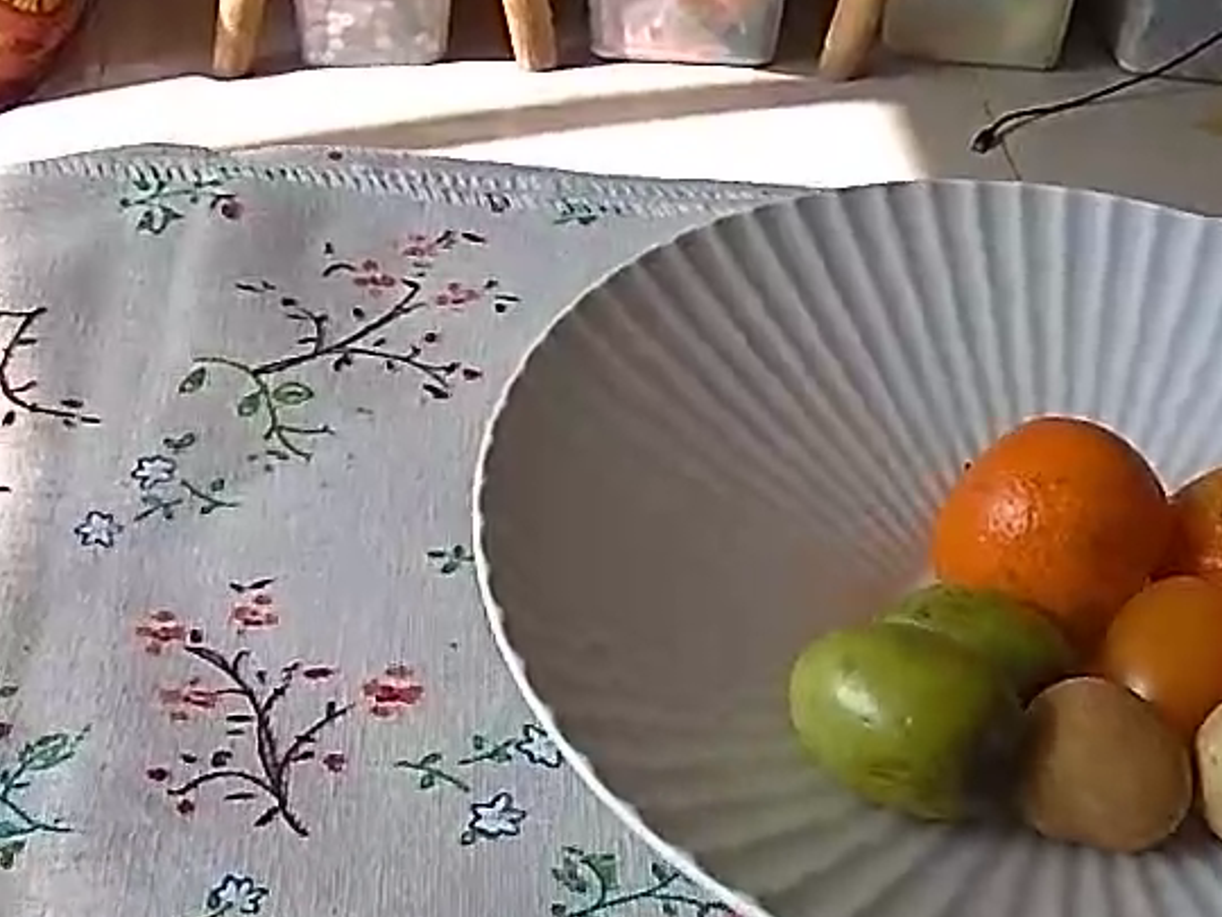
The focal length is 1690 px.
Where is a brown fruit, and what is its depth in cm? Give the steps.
Pixel: (1103, 768)
Endpoints: (1026, 756), (1190, 773)
Apparent size = √((1190 − 1026)² + (773 − 756)²) = 165 px
Actual size ≈ 2.5 cm
Depth = focal length × actual size ÷ apparent size = 1690 × 2.5 ÷ 165 = 25.6 cm
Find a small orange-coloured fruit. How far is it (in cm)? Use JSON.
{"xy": [1182, 648], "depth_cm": 26.9}
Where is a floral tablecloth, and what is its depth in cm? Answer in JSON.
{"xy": [57, 678], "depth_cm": 27.1}
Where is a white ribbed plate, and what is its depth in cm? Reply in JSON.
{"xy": [691, 361], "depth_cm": 30.7}
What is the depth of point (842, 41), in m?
1.191
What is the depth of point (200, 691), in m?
0.276
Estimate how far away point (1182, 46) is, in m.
1.261
